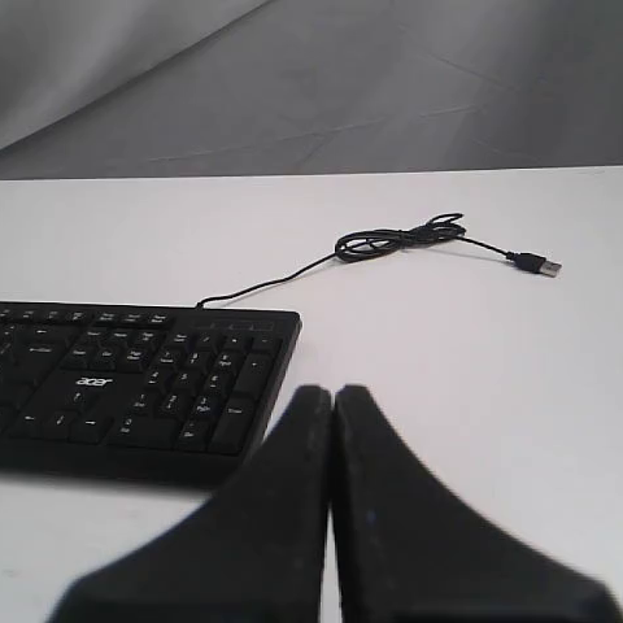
how far left-right is the keyboard seen at x=92, y=382 relative to the hand
(in millimetres)
left 142 mm

How far in the gripper's pointing direction does the keyboard seen at x=92, y=382 lie beyond the fingertips in millimetres?
around 254 mm

